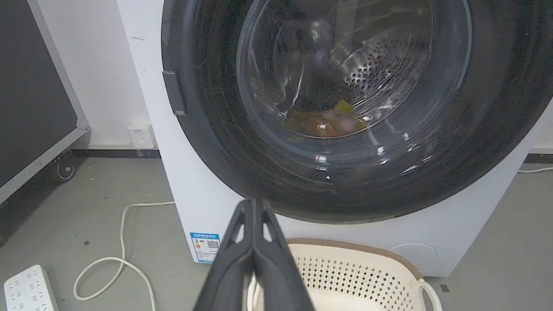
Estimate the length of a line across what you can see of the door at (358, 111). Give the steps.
Actual size ≈ 48.3 cm
Edge pixels: (173, 111), (543, 111)
Size in pixels = 543 - 173 = 370 px
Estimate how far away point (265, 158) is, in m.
0.443
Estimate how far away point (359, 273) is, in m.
0.572
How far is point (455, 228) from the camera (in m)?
0.510
